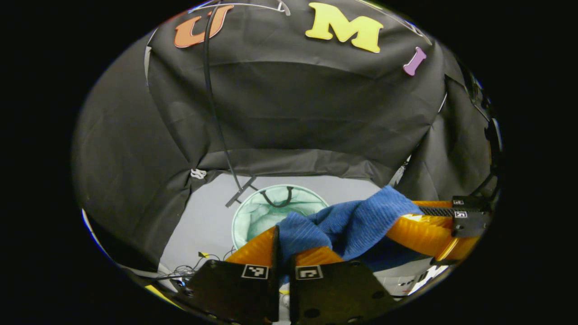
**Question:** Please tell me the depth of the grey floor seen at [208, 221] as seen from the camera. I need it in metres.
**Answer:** 0.78

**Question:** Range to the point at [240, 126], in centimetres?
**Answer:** 65

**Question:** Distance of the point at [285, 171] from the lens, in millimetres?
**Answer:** 951

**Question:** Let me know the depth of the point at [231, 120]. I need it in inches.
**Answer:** 24

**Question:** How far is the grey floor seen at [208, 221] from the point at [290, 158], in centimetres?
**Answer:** 72

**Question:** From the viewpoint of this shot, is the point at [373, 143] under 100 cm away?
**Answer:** yep

